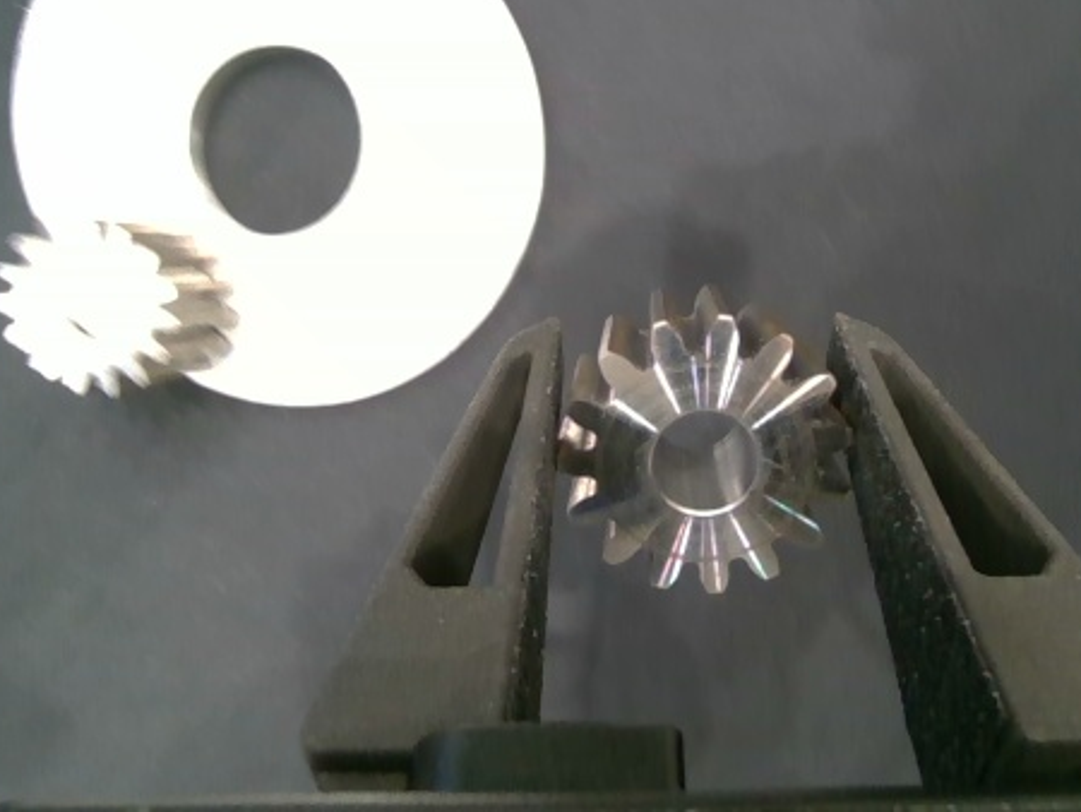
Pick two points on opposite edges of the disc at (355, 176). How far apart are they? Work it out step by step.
Real size ~ 14.1 cm
Edges: (20, 176), (544, 176)
Size in pixels = 544 - 20 = 524 px
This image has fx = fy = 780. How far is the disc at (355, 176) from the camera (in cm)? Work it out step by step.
Distance from the camera = focal length * real size / size in pixels = 780 * 14.1 / 524 = 21.0 cm
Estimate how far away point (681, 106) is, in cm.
20.3
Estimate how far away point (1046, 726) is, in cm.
6.3
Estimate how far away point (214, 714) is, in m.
0.236
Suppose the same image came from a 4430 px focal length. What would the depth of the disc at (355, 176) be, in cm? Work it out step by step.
Distance from the camera = focal length * real size / size in pixels = 4430 * 14.1 / 524 = 119.2 cm
